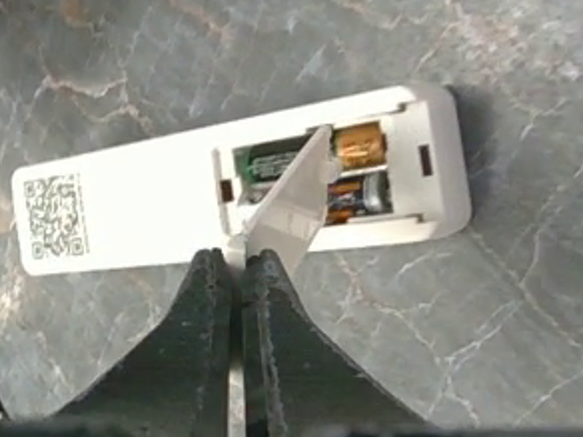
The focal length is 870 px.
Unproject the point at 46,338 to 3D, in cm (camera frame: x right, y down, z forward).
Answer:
(-8.7, 4.3, 30.7)

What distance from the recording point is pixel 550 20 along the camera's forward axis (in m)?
0.19

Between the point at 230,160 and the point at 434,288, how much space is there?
0.06 meters

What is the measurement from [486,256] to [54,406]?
0.574ft

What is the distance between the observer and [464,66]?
0.20 meters

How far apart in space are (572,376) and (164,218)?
0.363 feet

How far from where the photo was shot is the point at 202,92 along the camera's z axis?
0.826 ft

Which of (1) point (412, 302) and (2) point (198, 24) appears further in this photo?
(2) point (198, 24)

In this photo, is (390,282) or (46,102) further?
(46,102)

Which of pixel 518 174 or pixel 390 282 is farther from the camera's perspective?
pixel 390 282

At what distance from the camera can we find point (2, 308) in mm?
320

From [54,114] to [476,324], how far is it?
161 mm

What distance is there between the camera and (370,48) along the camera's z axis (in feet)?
0.71

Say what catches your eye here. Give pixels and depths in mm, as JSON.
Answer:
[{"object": "batteries", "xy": [358, 142], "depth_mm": 200}, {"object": "remote control", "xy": [128, 214], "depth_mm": 246}]

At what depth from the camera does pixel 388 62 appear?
0.705ft

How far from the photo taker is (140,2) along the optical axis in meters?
0.26

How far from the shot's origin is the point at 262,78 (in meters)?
0.24

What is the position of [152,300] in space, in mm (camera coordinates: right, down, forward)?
(-44, 26, 273)
